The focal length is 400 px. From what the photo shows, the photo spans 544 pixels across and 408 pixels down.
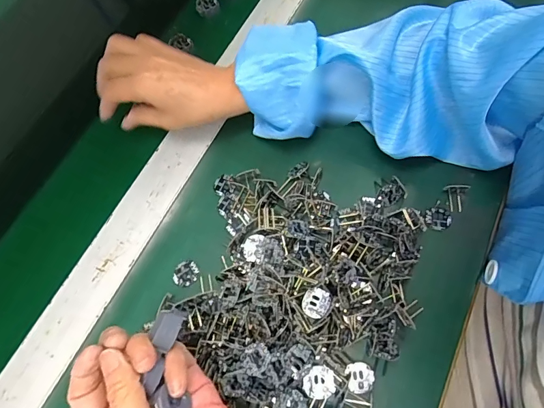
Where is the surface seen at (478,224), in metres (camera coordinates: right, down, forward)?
(0.197, 0.019, 0.373)

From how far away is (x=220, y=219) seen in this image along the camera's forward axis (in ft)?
1.34

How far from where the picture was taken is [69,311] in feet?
1.29

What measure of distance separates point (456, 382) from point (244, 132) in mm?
330

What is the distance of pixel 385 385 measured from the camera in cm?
34.7

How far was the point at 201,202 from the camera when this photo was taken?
0.41 metres

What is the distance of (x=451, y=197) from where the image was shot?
0.38 m

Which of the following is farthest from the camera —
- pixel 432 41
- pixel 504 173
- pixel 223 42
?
pixel 223 42

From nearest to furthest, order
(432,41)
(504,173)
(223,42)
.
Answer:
(432,41)
(504,173)
(223,42)

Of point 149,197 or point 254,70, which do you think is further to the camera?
point 149,197

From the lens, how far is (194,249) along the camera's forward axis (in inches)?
15.79

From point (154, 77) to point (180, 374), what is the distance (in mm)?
241

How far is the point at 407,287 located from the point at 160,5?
1.11m

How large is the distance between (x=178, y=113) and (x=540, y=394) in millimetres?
368

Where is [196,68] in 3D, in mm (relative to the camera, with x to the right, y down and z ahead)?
(-72, -130, 379)

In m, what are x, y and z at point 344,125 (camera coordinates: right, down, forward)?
(0.077, -0.084, 0.416)

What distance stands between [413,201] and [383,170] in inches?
1.71

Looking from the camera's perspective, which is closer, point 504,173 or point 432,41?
point 432,41

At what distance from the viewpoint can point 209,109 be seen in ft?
1.25

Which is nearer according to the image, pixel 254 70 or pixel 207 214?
pixel 254 70

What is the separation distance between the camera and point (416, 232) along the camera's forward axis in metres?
0.38

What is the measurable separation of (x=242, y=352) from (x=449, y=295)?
0.612ft

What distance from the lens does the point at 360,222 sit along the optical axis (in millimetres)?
386
